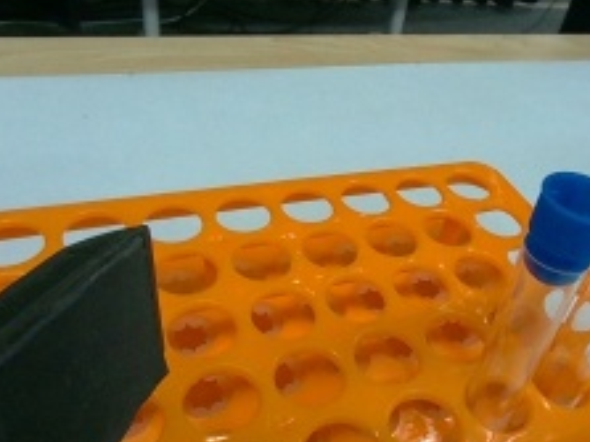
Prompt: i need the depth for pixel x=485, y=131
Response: roughly 357 millimeters

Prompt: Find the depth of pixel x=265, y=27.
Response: roughly 1994 millimeters

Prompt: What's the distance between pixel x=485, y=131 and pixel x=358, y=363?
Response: roughly 245 millimeters

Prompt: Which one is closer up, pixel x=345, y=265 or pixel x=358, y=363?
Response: pixel x=358, y=363

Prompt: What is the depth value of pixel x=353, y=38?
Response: roughly 499 millimeters

